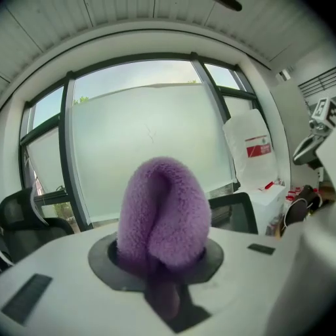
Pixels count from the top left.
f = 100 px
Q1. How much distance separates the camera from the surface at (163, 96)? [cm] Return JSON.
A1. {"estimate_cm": 93.7}

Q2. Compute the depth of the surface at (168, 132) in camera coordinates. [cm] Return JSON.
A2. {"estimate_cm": 94.9}

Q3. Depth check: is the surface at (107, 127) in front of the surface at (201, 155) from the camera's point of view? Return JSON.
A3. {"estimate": true}

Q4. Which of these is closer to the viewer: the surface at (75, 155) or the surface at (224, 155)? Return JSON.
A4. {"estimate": "surface at (75, 155)"}

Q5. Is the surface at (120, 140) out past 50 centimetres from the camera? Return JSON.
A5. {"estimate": true}

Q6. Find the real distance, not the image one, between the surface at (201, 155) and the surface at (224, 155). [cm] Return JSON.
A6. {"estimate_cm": 31.0}

